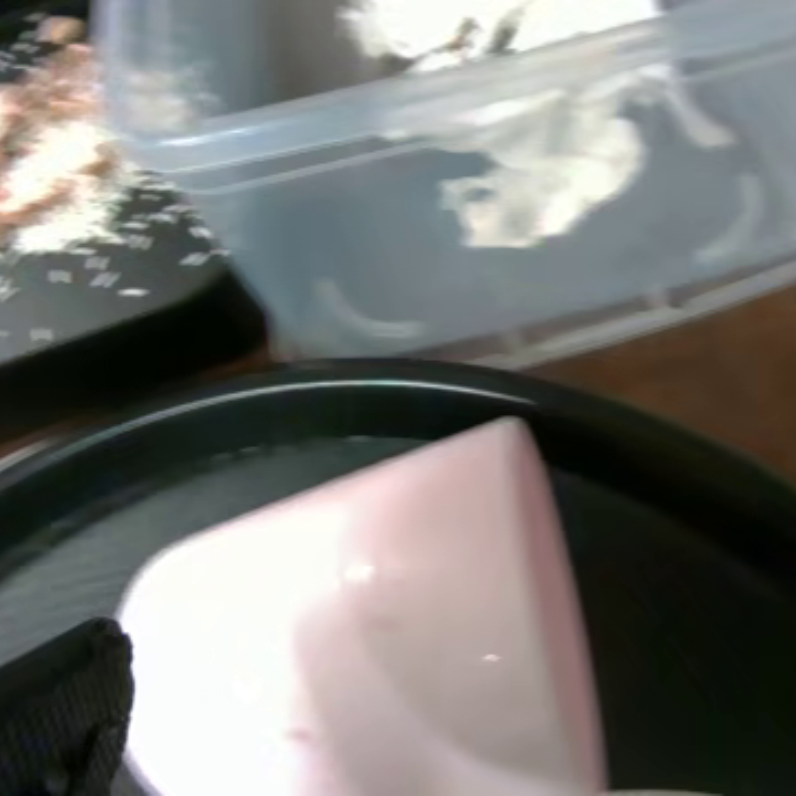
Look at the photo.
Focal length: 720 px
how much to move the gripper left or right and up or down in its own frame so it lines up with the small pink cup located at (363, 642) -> Left 1.9 cm, down 2.5 cm.
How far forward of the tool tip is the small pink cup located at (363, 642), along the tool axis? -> 2.9 cm.
